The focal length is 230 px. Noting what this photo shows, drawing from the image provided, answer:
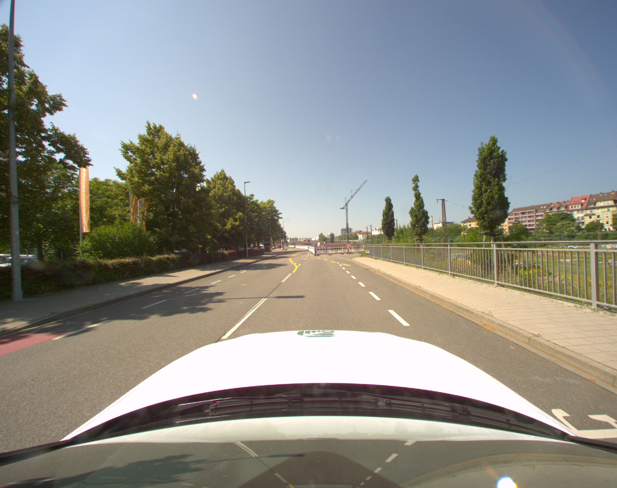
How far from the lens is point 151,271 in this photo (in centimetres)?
1299

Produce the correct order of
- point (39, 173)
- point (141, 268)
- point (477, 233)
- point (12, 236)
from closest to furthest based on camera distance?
point (12, 236) < point (39, 173) < point (477, 233) < point (141, 268)

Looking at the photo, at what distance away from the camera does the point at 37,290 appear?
7701mm

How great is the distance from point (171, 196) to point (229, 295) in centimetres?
1424

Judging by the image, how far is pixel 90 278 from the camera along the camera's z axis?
9.40 meters

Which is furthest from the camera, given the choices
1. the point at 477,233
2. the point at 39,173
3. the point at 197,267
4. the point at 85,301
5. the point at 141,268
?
the point at 197,267

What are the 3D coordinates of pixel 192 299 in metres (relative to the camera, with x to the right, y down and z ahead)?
(-3.65, 1.72, 7.03)

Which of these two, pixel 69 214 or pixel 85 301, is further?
pixel 69 214

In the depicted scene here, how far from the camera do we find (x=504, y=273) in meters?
7.94

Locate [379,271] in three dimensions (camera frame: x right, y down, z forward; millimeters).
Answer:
(3461, 1471, 12071)

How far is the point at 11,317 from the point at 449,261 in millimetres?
13129

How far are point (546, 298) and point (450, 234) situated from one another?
1869 inches

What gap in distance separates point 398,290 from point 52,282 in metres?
11.9

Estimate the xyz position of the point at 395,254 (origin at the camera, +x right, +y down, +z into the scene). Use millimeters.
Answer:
(5720, 819, 15935)

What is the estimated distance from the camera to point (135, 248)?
13.8 m

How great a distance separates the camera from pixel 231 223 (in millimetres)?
27124

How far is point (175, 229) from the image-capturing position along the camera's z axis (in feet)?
58.2

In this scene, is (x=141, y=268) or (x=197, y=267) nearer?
(x=141, y=268)

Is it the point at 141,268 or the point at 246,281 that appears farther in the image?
the point at 141,268

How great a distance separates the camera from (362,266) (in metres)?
15.7

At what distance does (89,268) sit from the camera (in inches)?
368

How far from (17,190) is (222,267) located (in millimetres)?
10615

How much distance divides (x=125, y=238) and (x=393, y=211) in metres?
22.0
